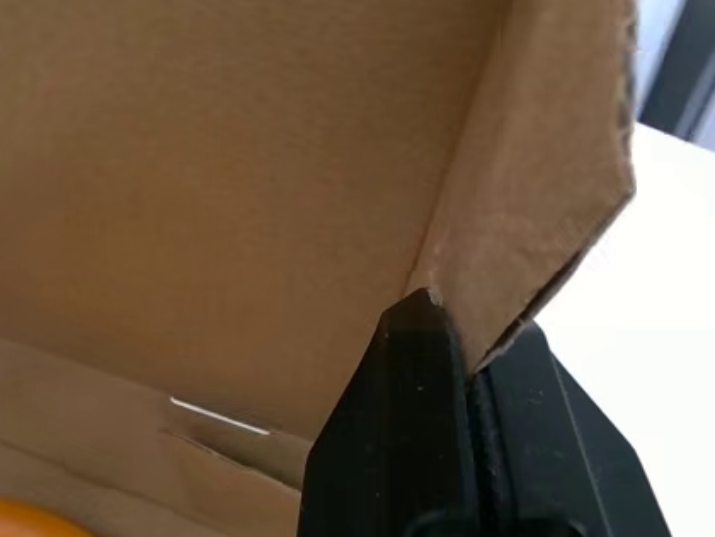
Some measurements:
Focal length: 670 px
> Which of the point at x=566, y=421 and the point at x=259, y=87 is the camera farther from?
point at x=259, y=87
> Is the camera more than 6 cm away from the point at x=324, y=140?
yes
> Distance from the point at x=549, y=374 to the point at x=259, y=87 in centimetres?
6.7
